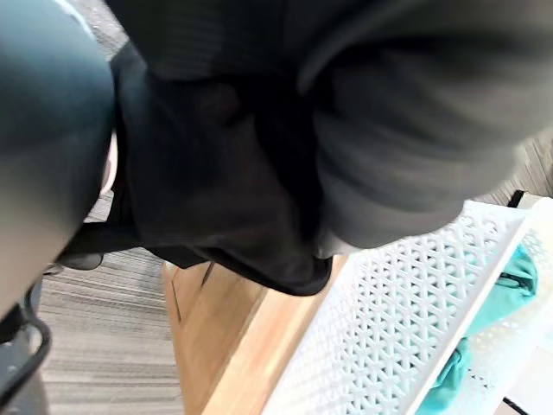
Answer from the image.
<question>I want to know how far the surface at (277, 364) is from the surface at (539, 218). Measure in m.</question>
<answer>0.300 metres.</answer>
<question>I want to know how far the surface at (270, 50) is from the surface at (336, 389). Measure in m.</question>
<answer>0.291 metres.</answer>
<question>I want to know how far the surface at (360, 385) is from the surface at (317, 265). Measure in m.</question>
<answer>0.192 metres.</answer>
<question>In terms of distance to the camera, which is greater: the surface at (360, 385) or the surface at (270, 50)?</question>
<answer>The surface at (360, 385).</answer>
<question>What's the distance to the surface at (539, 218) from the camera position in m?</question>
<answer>0.223 metres.</answer>
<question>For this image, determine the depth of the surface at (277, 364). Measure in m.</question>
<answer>0.312 metres.</answer>
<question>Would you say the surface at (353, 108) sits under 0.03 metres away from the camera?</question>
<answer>No.</answer>
